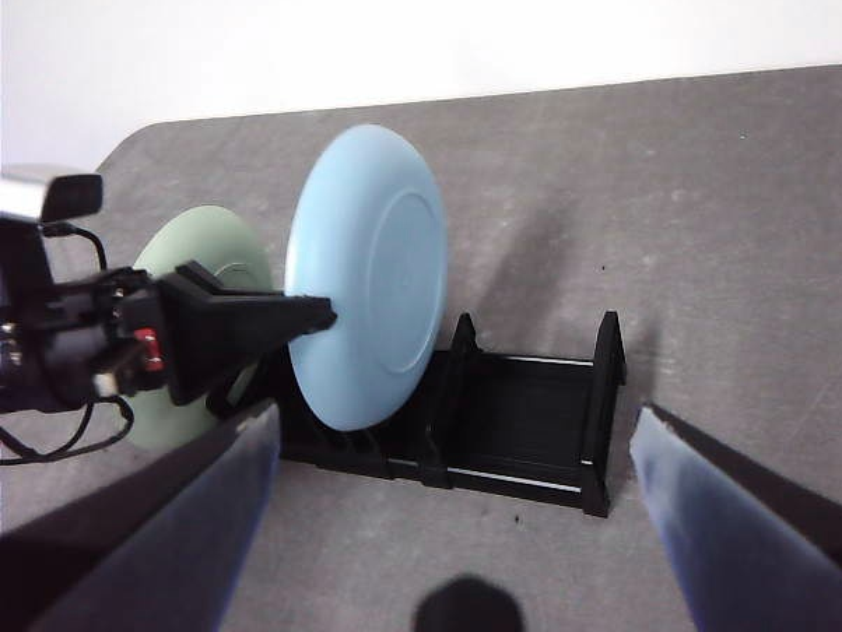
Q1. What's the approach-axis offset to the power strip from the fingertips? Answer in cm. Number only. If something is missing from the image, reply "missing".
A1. missing

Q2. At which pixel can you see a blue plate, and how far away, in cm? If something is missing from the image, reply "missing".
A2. 371,297, 37.9 cm

